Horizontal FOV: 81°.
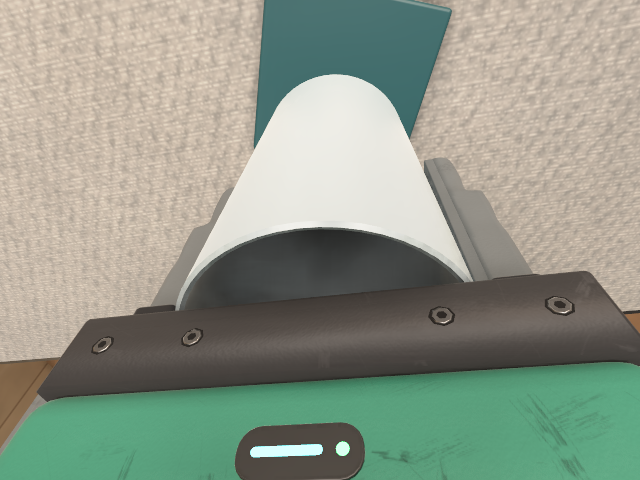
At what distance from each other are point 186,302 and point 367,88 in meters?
0.124

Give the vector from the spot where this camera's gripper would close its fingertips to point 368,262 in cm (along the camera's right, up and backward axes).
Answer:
(1.5, -3.0, -0.3)

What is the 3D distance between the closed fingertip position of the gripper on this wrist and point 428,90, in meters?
0.182

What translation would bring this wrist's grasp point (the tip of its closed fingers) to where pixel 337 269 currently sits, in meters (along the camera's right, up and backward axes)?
(0.001, -0.034, -0.005)

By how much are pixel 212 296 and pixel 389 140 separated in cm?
7.3

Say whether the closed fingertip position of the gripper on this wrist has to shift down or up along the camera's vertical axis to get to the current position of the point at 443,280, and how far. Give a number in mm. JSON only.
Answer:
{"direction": "down", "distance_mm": 33}

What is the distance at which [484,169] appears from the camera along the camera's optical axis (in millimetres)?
333

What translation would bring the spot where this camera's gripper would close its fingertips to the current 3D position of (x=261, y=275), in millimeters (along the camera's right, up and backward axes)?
(-30, -34, 17)

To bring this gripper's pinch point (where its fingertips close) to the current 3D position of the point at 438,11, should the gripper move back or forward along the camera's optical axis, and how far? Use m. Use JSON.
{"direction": "forward", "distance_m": 0.093}

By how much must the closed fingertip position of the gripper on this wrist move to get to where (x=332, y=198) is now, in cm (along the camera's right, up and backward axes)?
(-0.4, -1.2, 8.5)

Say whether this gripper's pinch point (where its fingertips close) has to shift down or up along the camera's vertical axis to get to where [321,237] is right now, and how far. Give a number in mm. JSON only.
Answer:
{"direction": "down", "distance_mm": 19}

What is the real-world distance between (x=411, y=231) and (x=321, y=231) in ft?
0.386

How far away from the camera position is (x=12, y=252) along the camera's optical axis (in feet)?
1.374

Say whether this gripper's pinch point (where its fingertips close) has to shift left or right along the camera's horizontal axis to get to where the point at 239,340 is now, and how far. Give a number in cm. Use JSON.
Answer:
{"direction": "left", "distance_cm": 2.3}

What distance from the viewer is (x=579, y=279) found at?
0.235 ft

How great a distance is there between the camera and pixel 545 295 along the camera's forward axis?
0.230ft

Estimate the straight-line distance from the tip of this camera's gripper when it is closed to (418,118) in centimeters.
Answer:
18.2

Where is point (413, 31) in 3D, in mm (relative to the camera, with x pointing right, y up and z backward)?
(66, 148, -265)

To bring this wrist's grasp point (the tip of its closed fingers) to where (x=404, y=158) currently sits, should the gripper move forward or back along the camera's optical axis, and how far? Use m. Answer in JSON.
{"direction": "back", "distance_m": 0.052}

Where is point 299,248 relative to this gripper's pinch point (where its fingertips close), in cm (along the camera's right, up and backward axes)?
(-1.6, -2.4, -1.2)
